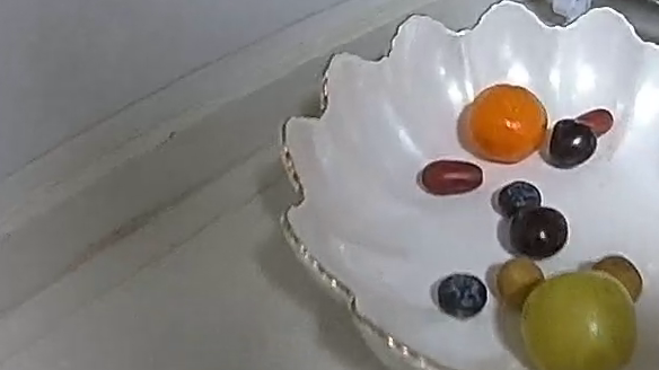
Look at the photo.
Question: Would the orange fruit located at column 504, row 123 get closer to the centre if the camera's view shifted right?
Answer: yes

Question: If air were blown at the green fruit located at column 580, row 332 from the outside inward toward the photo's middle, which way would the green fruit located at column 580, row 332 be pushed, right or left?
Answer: left

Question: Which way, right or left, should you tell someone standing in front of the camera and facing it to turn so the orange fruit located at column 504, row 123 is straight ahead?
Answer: left

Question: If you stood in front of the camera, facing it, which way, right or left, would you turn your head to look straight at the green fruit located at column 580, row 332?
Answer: left

